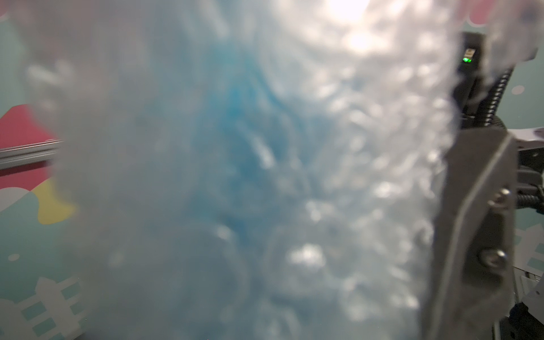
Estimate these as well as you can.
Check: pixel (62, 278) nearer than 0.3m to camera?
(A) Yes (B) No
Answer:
B
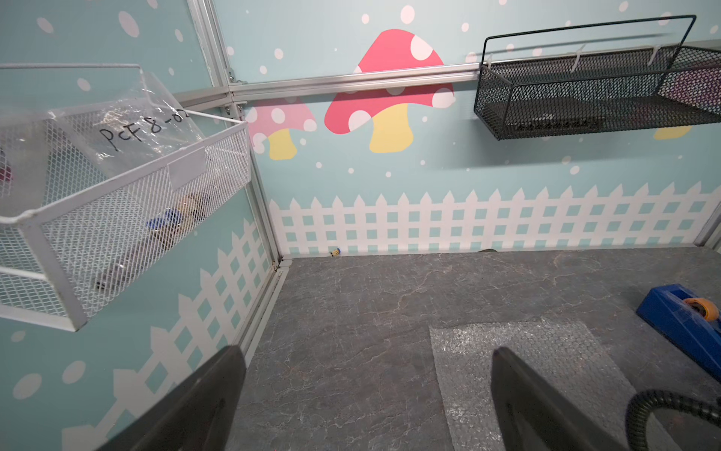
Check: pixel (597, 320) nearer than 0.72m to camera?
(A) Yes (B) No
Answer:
A
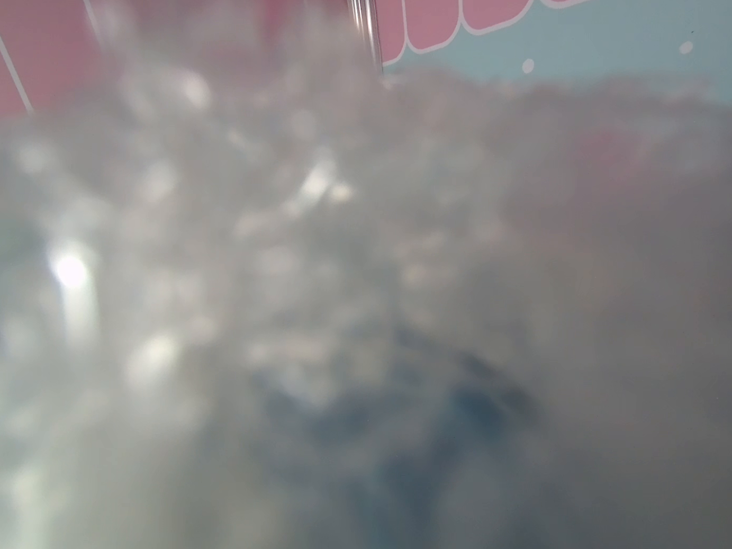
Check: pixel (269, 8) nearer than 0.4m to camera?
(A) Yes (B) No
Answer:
B
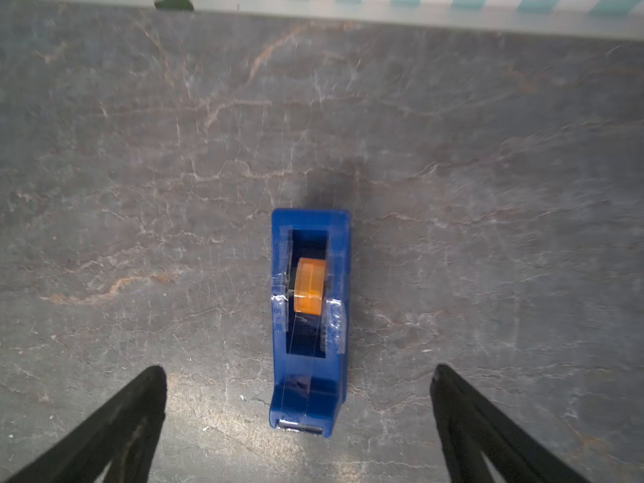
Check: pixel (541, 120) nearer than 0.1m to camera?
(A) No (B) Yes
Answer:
A
